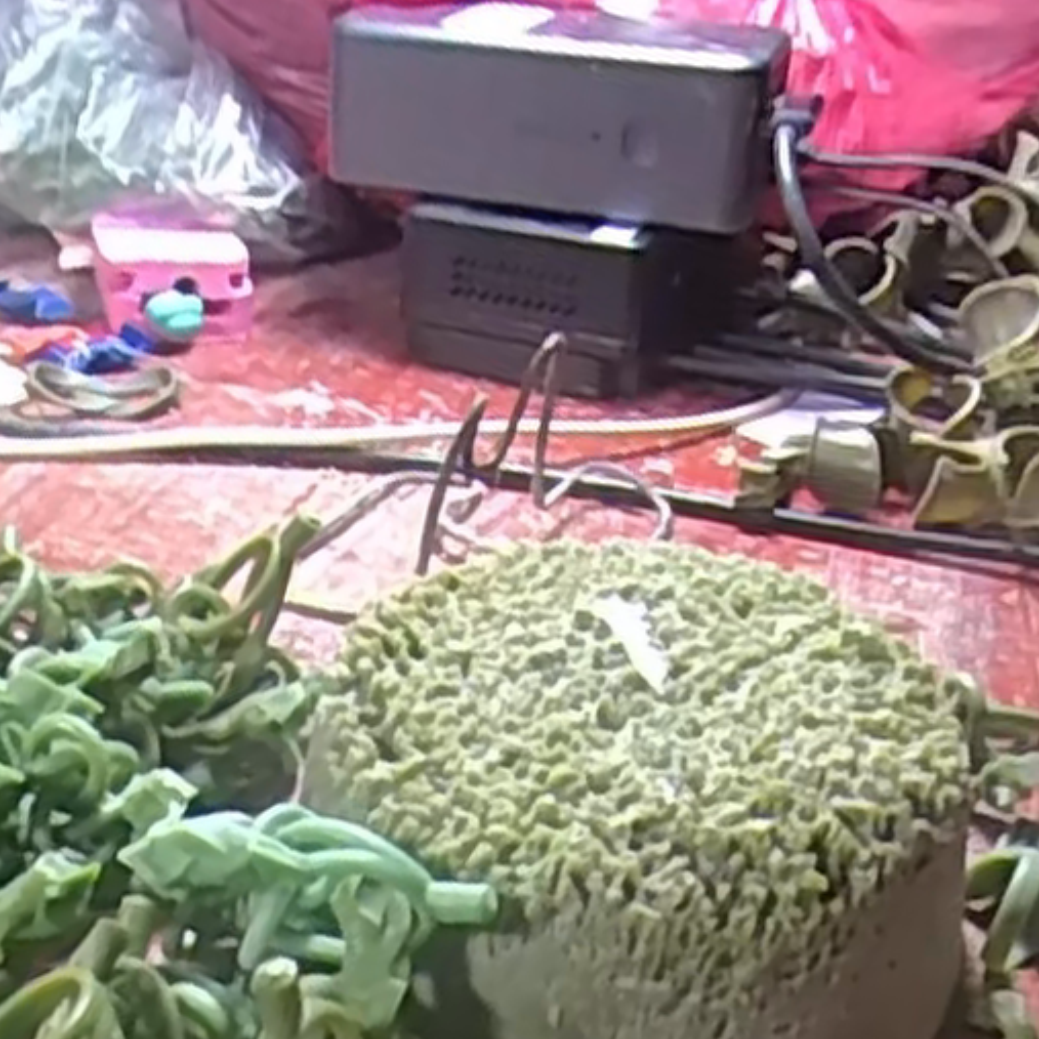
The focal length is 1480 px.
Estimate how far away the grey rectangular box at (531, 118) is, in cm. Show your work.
Opposite edges: (330, 87), (771, 135)
Actual span ≈ 13.1 cm
Span in the image = √((771 − 330)² + (135 − 87)²) = 444 px
Depth = focal length × actual span / span in the image = 1480 × 13.1 / 444 = 43.7 cm
